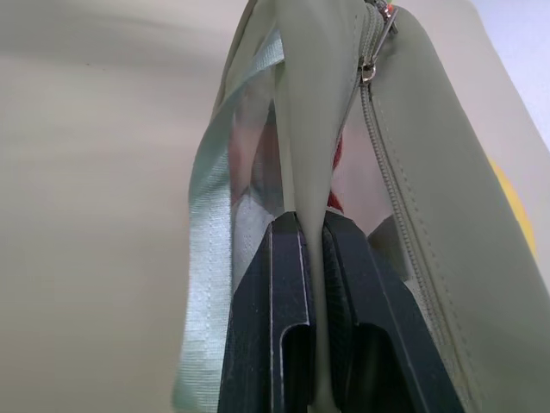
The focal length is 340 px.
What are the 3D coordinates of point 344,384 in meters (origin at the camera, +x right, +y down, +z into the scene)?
(0.013, 0.033, 0.062)

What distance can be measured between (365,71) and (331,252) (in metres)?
0.074

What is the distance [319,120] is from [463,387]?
7.2 centimetres

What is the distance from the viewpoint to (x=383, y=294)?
2.43 inches

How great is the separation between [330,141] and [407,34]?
2.54 inches

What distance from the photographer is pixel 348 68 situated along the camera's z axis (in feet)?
0.355

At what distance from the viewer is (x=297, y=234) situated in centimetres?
7.6

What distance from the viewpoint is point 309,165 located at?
0.281 ft

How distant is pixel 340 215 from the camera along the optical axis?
83mm

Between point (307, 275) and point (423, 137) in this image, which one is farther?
point (423, 137)

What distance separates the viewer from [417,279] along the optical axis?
8.8 cm

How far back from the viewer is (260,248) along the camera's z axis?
0.073m

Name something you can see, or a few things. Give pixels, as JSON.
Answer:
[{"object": "light mint strap", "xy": [207, 259]}]

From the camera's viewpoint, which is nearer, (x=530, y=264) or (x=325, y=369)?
(x=325, y=369)

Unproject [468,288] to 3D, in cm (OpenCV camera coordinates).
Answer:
(5.0, 2.1, 8.8)

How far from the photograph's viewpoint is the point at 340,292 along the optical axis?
6.3cm

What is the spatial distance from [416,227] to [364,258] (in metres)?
0.034
